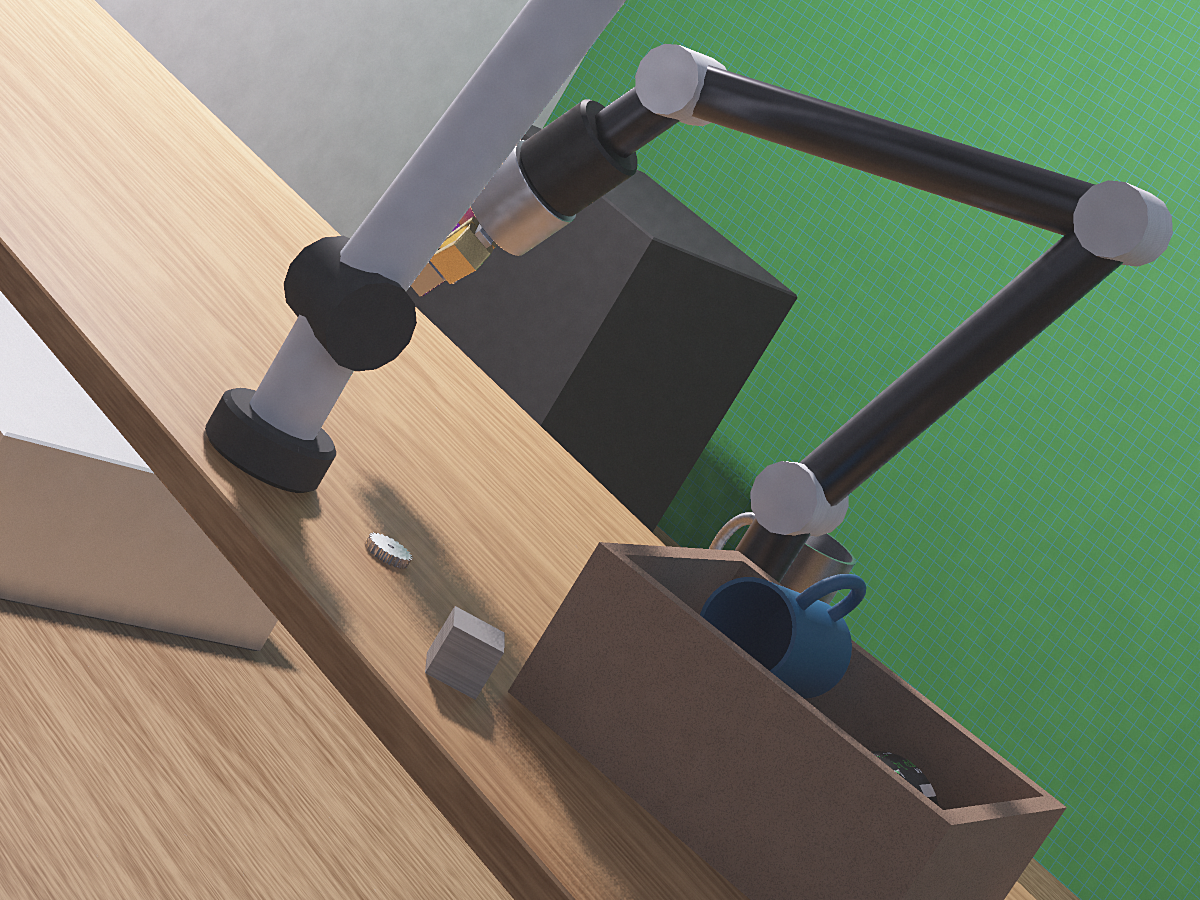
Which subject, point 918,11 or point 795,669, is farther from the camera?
point 918,11

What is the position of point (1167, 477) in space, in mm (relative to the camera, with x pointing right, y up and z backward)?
(1065, -52, -5077)

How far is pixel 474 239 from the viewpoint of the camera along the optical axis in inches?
81.77

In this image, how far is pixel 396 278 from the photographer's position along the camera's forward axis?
6.169 feet

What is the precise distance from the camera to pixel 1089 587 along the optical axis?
16.865ft

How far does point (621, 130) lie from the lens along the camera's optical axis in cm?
204.2

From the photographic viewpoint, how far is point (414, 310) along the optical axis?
1.89 meters

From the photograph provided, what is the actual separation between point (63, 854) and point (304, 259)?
139.5cm

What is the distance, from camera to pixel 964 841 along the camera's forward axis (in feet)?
5.47

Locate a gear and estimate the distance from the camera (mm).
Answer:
[388, 550], 1887 mm

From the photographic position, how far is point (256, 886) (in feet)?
10.78

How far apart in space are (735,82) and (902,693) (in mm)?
476

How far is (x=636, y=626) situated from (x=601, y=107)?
50.7 centimetres

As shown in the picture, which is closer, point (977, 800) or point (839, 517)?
point (977, 800)

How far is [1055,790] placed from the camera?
16.789ft

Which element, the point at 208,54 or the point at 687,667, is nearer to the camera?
the point at 687,667

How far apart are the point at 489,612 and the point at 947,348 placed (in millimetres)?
373

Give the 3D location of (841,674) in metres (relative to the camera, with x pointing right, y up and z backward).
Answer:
(0.163, -0.152, -1.827)
